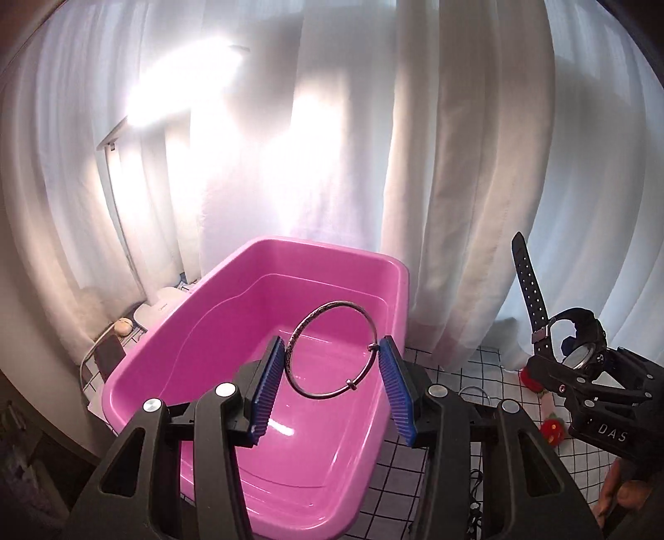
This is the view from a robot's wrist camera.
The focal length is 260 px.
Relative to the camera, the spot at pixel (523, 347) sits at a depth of 36.0cm.
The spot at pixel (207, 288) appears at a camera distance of 30.7cm.
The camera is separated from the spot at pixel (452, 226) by 31.8cm.
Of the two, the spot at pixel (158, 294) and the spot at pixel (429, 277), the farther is the spot at pixel (158, 294).
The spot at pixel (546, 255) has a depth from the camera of 30.8cm.
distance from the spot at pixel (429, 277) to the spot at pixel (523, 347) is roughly 23.9cm
